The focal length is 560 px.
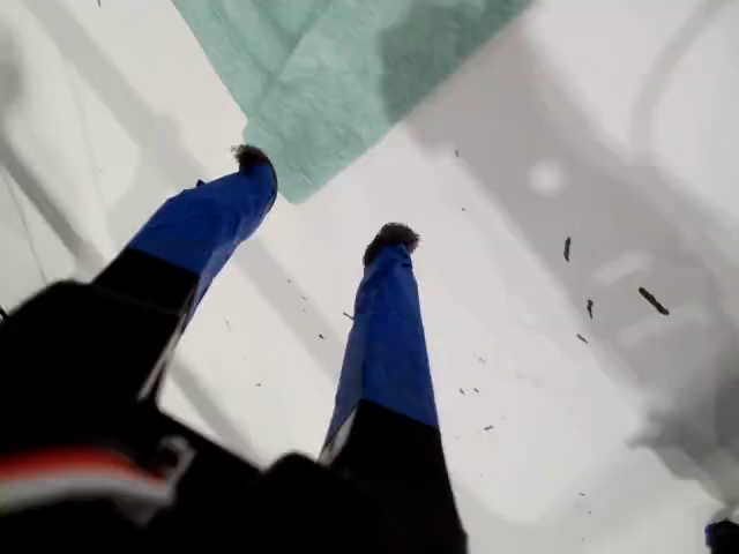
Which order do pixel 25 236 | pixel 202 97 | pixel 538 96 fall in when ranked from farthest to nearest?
1. pixel 25 236
2. pixel 202 97
3. pixel 538 96

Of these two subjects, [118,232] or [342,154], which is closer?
[342,154]

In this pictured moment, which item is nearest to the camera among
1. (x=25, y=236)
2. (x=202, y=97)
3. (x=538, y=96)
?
(x=538, y=96)

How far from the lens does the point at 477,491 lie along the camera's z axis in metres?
0.34

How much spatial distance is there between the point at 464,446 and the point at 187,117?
0.25 metres

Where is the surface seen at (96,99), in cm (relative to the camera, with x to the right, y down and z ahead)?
(-17.2, -11.4, 36.5)

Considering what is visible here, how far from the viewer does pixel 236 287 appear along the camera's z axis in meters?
0.37

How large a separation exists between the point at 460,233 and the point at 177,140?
187 mm

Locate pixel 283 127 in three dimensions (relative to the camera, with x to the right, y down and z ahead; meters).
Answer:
(-0.042, -0.077, 0.292)

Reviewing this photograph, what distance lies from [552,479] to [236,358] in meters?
0.22

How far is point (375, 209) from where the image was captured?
283mm

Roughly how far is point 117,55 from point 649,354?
32.6 cm

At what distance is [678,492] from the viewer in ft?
0.87

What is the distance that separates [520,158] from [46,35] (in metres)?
0.31

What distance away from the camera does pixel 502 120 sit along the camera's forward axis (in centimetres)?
22.9

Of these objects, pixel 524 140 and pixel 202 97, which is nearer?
pixel 524 140

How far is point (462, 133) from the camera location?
240 millimetres

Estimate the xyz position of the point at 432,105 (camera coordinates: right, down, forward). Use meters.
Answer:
(0.028, -0.073, 0.242)

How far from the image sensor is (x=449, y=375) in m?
0.31

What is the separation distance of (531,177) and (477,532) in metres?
0.23

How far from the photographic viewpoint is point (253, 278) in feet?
1.18

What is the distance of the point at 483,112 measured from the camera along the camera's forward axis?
0.23 meters
